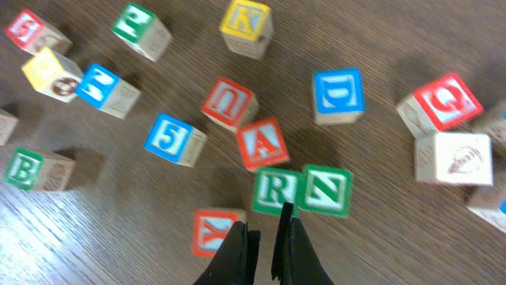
1. Planning a pinch grasp on the red-faced cube at (262,146): how wide is it?
1.2 inches
